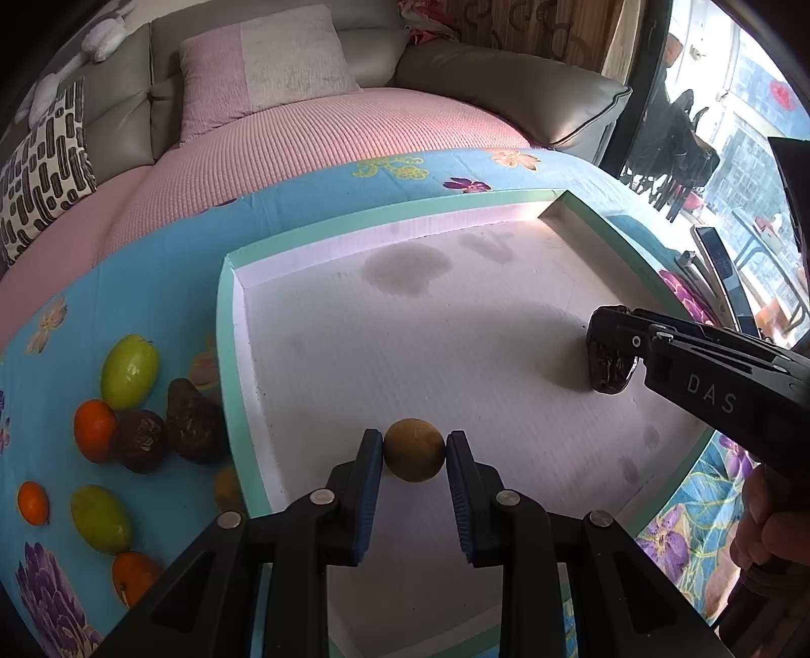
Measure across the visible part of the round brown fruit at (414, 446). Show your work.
Real size ≈ 2.6 cm
Endpoints: (414, 418), (414, 482)
Size in the image = 482 - 418 = 64 px
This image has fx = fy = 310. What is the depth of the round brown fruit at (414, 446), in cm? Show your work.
Distance from the camera = focal length * real size / size in the image = 310 * 2.6 / 64 = 12.6 cm
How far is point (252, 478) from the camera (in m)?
0.103
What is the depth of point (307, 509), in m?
0.072
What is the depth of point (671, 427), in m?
0.149
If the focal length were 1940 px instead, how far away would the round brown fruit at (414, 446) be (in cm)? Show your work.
Distance from the camera = focal length * real size / size in the image = 1940 * 2.6 / 64 = 78.8 cm
